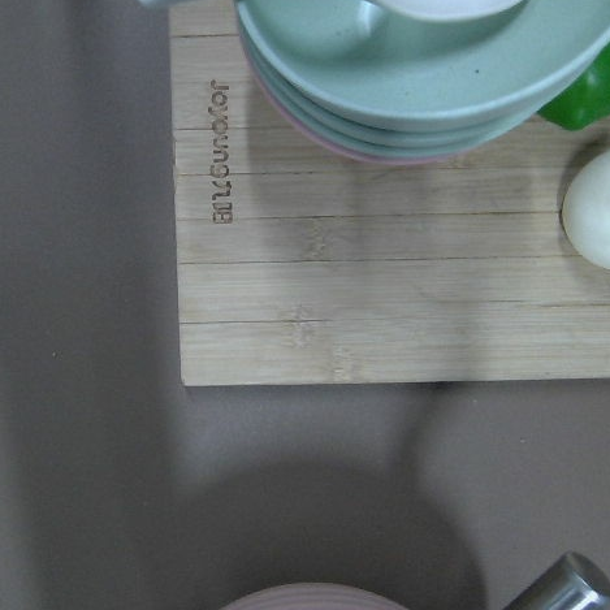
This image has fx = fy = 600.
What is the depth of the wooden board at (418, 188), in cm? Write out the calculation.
True size: about 19.9 cm
Opposite edges: (175, 192), (566, 186)
Size in the image = sqrt((566 - 175)^2 + (192 - 186)^2) = 391 px
Depth = focal length * true size / size in the image = 600 * 19.9 / 391 = 30.5 cm
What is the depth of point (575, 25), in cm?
20.6
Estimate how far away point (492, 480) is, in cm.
32.7
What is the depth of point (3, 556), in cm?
33.9
